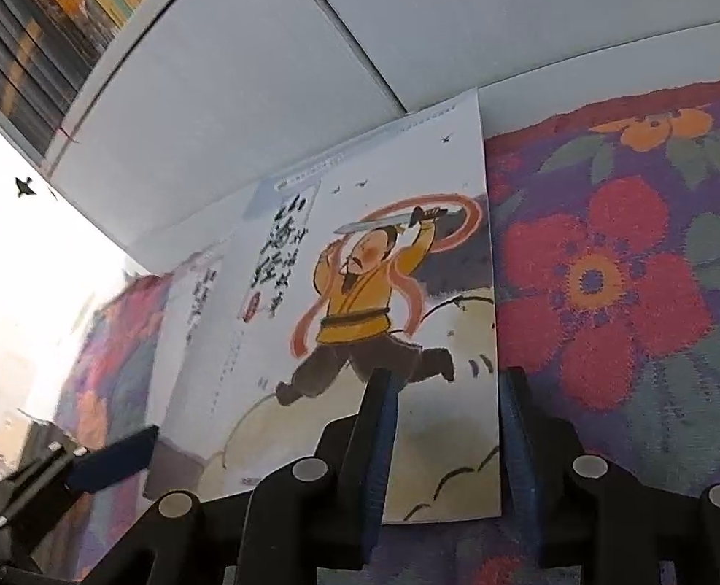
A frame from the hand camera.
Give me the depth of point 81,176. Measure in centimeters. 48 centimeters.
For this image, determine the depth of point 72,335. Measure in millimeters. 597 millimeters.
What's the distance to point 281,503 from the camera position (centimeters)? 7 centimeters.
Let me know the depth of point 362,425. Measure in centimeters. 10 centimeters.
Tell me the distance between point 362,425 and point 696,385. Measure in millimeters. 80 millimeters.
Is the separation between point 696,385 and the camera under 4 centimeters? No.
